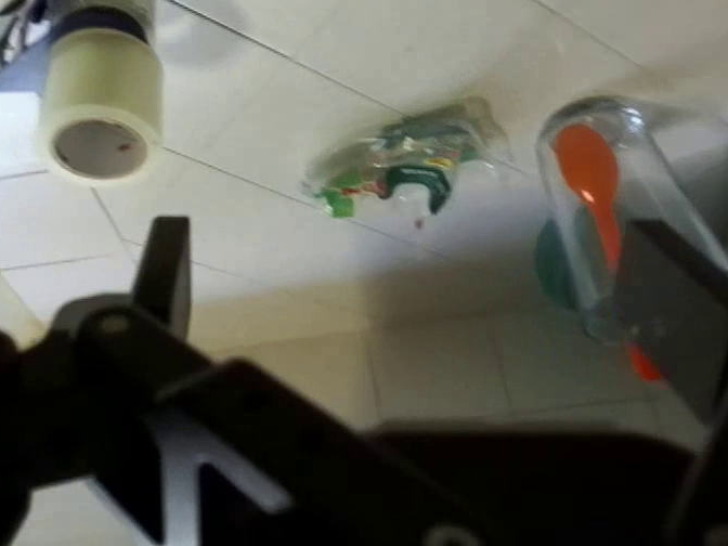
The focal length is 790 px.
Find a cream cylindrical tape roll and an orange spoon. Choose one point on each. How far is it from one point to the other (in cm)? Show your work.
Cream cylindrical tape roll: at (101, 98), depth ≈ 34.5 cm
Orange spoon: at (587, 163), depth ≈ 49.5 cm
Gap across the image ≈ 27.6 cm
Depth gap = 49.5 − 34.5 = 15.0 cm
Total distance = √(gap across the image² + depth gap²) = √(27.6² + 15.0²) = 31.4 cm
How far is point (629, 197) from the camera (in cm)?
49.5
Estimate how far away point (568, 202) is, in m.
0.50
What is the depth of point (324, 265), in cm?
64.7
